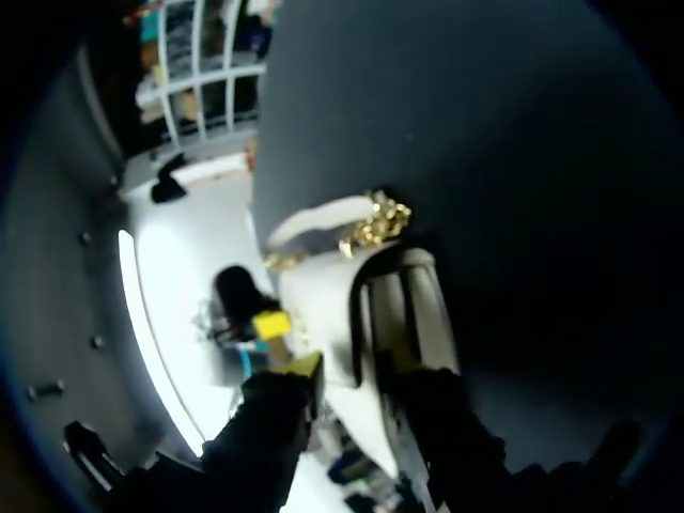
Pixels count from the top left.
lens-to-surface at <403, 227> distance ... 0.1 meters.
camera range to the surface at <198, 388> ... 2.1 meters.
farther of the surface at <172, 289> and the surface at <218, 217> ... The surface at <218, 217>.
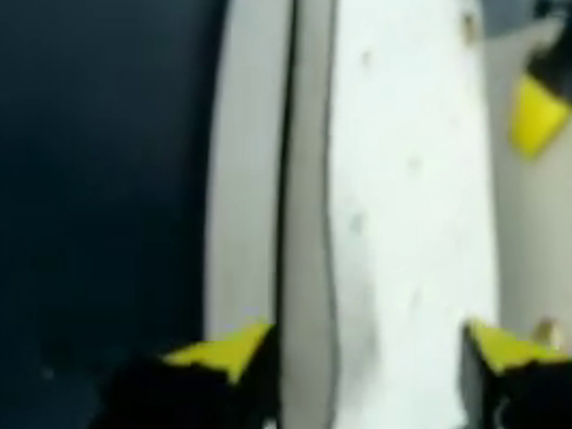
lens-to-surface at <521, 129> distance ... 0.2 meters.
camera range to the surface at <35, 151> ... 0.1 meters.
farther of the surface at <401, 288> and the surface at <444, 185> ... The surface at <444, 185>.
